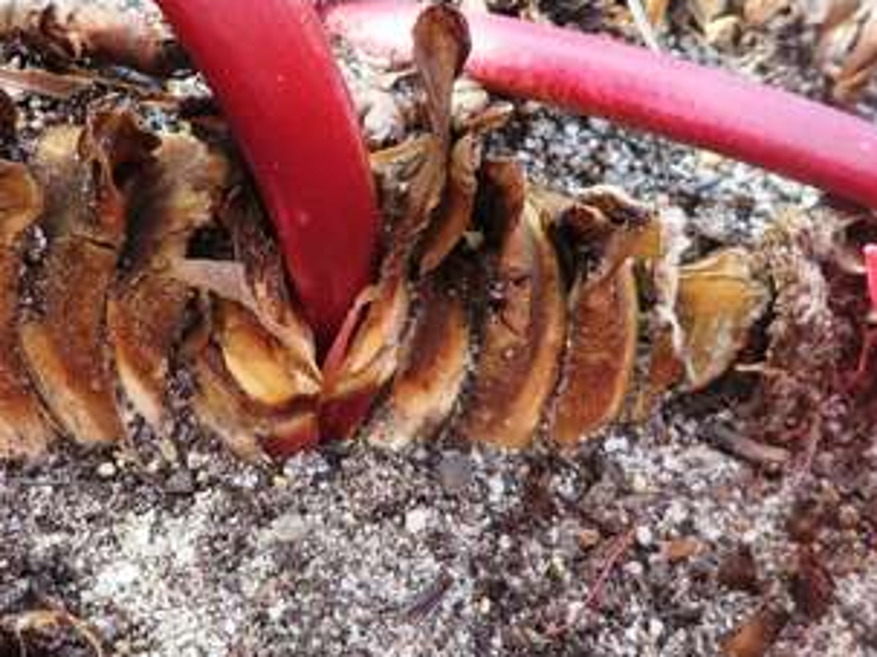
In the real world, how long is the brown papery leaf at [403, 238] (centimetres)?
6.5 centimetres

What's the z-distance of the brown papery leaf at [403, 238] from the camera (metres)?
0.373 metres

